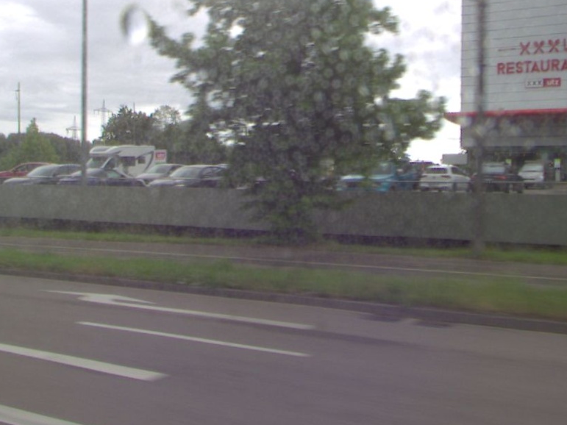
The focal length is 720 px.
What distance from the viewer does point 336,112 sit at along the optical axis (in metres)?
16.6

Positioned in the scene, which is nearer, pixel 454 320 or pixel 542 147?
pixel 454 320

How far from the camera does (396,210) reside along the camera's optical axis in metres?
21.2

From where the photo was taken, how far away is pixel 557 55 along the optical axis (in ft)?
224

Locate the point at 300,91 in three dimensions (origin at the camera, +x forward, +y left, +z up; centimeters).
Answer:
(1520, -34, 246)

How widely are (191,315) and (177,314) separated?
0.87 feet

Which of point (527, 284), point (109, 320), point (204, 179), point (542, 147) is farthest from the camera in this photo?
point (542, 147)

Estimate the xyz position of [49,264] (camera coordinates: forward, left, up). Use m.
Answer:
(12.91, 4.23, -0.89)

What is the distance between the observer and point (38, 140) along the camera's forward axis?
6386 cm

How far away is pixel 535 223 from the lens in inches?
762

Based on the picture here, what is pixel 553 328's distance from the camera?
846 cm

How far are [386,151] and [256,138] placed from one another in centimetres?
358

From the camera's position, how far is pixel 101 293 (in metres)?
10.8

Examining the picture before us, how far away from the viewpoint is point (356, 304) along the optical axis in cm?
974

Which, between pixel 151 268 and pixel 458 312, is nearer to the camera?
pixel 458 312

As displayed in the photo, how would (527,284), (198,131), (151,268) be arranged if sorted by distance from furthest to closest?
(198,131), (151,268), (527,284)

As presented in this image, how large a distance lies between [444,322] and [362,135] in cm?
794

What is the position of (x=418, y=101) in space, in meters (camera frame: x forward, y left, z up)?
(16.17, -3.00, 2.38)

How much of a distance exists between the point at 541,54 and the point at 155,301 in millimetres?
66244

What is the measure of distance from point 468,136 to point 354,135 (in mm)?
58816

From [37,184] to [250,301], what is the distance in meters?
20.4

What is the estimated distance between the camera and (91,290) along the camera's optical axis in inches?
443

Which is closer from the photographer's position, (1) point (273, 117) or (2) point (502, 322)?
(2) point (502, 322)
